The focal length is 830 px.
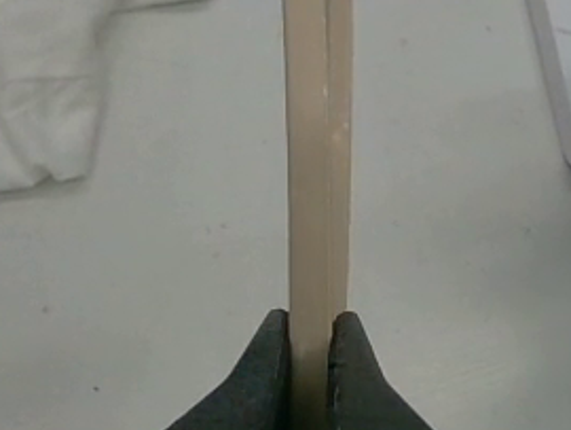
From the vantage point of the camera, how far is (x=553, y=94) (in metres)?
0.493

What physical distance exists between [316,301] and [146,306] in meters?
0.288

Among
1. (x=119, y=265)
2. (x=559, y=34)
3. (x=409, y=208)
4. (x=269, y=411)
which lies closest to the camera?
(x=269, y=411)

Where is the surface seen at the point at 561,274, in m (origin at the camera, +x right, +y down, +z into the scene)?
(0.154, 0.033, 0.448)

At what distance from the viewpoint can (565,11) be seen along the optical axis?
50.5cm

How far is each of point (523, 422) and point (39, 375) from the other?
23.7 cm

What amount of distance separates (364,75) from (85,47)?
0.158 meters

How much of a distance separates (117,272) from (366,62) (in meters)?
0.192

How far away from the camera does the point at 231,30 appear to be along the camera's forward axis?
48.1cm

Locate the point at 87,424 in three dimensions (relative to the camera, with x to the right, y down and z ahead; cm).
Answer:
(-8.9, 9.5, 37.9)

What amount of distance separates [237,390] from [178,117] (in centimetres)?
35.3

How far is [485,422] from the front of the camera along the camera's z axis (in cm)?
40.6

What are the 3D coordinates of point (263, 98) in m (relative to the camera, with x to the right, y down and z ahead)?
(-0.012, -0.065, 0.465)

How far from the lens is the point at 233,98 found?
0.462 metres

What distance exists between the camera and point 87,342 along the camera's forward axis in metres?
0.395

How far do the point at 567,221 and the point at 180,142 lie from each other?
0.222 meters

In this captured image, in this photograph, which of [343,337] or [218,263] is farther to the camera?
[218,263]

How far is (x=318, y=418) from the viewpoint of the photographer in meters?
0.122

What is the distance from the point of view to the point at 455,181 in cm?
46.2

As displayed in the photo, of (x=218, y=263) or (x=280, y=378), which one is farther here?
(x=218, y=263)

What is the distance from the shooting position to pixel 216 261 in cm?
42.1

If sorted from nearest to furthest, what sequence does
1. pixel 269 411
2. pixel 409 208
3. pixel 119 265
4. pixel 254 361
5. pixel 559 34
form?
1. pixel 269 411
2. pixel 254 361
3. pixel 119 265
4. pixel 409 208
5. pixel 559 34

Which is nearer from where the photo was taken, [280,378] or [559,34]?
[280,378]
